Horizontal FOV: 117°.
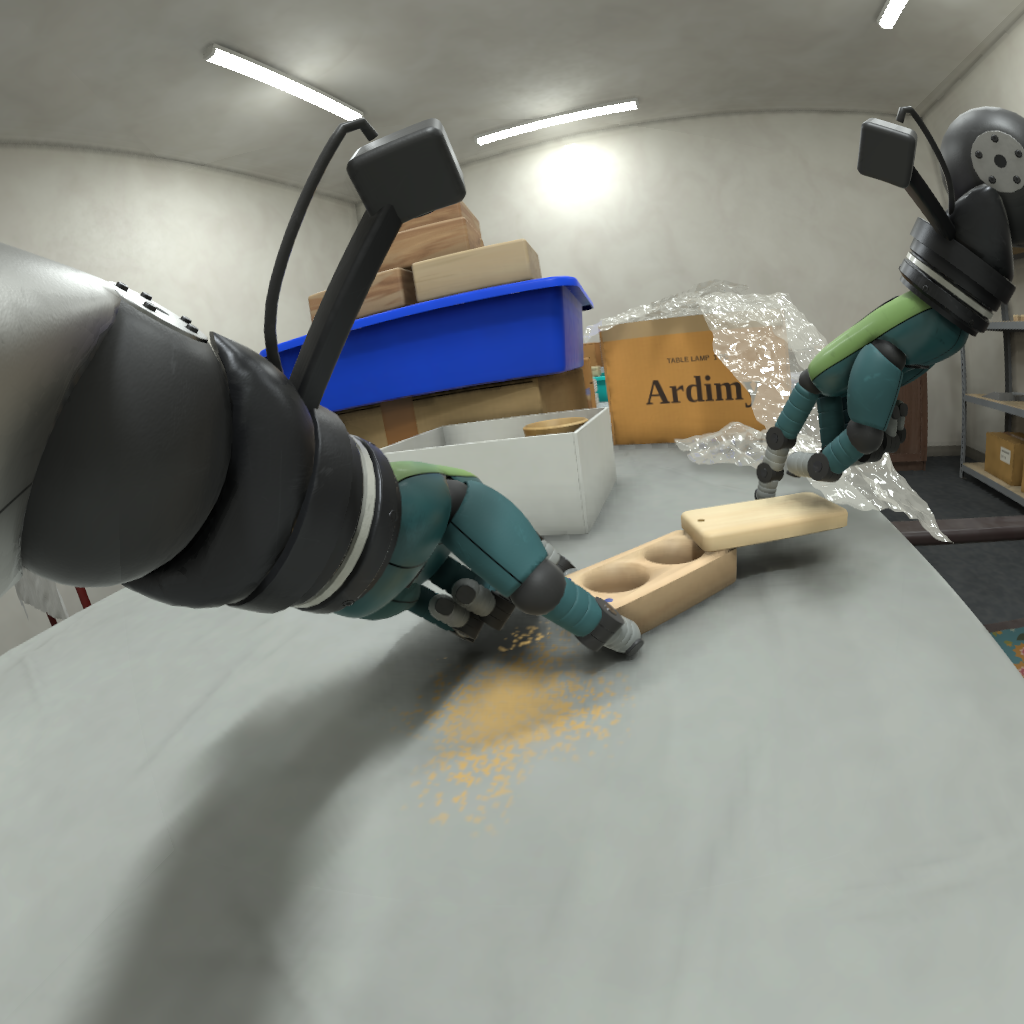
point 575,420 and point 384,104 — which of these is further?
point 384,104

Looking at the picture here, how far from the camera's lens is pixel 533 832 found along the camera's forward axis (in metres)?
0.13

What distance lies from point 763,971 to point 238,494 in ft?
0.57

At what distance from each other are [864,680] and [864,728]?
0.03m

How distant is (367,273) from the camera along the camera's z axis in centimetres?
11.5

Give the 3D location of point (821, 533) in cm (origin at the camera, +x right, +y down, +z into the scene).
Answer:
(22.0, 1.5, 30.8)

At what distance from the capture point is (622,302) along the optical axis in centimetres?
339.8

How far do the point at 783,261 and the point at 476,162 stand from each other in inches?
98.47

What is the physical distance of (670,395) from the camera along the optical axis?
26.56 inches

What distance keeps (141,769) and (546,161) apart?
13.669 feet

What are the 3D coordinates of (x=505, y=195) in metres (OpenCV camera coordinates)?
(-0.051, -2.489, 3.394)

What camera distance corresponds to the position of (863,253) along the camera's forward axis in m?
2.63

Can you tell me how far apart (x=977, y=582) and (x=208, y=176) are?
459.9 cm

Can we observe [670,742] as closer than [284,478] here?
No

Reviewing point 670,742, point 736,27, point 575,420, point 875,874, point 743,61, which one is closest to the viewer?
point 875,874

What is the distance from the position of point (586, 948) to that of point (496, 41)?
9.976 ft

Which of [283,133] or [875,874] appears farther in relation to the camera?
[283,133]

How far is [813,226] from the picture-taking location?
271.1cm

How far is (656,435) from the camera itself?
704 mm

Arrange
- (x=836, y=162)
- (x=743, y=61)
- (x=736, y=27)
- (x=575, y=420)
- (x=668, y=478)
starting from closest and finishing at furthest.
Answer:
(x=575, y=420)
(x=668, y=478)
(x=736, y=27)
(x=743, y=61)
(x=836, y=162)

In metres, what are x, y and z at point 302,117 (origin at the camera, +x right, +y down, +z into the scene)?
(-1.245, -2.345, 2.138)

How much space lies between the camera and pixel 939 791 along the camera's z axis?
0.10 metres

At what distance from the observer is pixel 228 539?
109 mm
